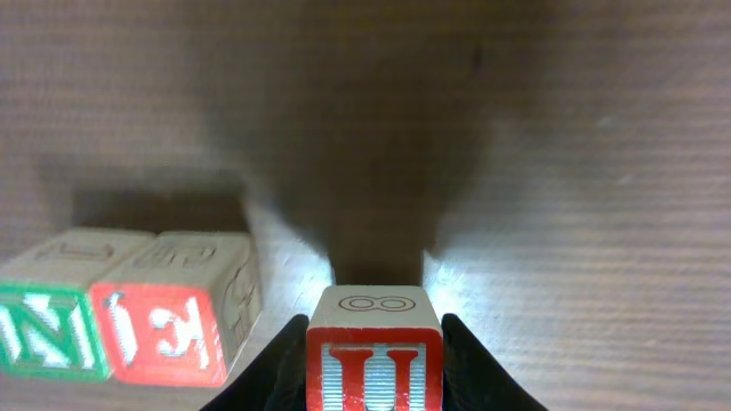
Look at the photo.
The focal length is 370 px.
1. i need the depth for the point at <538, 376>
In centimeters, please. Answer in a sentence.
Relative to the camera, the point at <538, 376> sits at a depth of 12.6 centimeters.
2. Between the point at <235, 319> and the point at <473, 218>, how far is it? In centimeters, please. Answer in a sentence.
A straight line from the point at <473, 218> to the point at <235, 319> would be 7.2 centimeters long.
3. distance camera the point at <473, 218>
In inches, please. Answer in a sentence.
The depth of the point at <473, 218> is 4.2 inches.
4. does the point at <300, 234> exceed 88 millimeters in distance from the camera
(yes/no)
Yes.
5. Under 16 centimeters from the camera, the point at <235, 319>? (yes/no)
Yes.
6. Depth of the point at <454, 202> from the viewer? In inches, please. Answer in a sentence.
From the lens, the point at <454, 202> is about 4.2 inches away.
